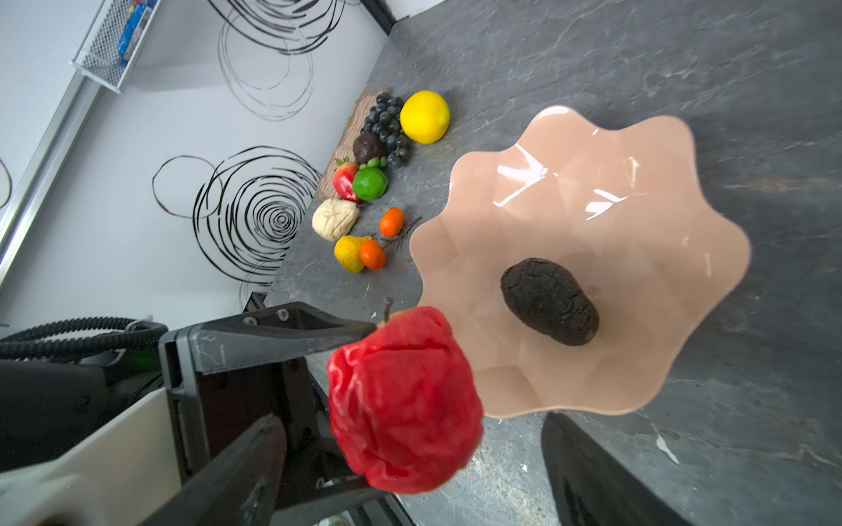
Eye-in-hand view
What is the two-direction offset between the gripper axis and the fruit bowl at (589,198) (centimeters)? Positive means right and down.
(16.7, -1.4)
Along the approach direction, how far is the fruit bowl past the fingertips (centimeters)?
20.2
